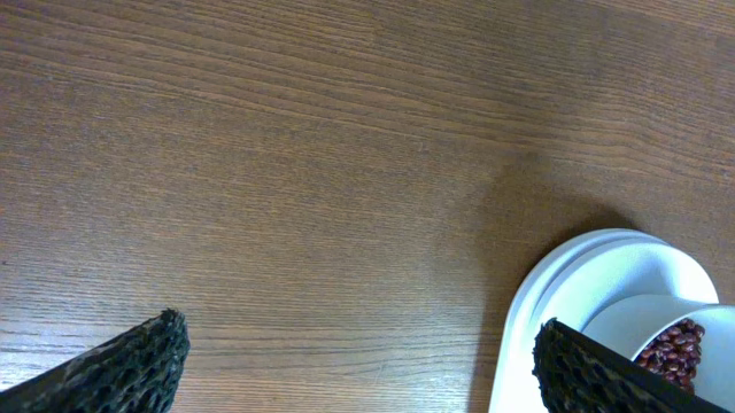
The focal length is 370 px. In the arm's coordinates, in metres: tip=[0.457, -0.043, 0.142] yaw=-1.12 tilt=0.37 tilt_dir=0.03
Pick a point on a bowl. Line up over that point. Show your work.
Bowl: pixel (636, 319)
Spot straight below the gripper: (330, 231)
Gap right in the picture ≈ 0.169 m
Gap up in the picture ≈ -0.042 m
Picture right, in the arm's axes = (cos(yaw), sin(yaw)) = (cos(-1.12), sin(-1.12)) = (0.436, -0.900)
Picture up, in the arm's axes = (-sin(yaw), cos(yaw)) = (0.900, 0.436)
Move = gap right × picture right + gap up × picture up = 0.169 × (0.436, -0.900) + (-0.042) × (0.900, 0.436) = (0.036, -0.170) m
Goal = tip + move = (0.457, -0.043) + (0.036, -0.170) = (0.493, -0.213) m
Distance to move = √(0.036² + (-0.170)²) = 0.174 m
Lined up before the move (within 0.02 m)? 0.174 ≥ 0.02, so no
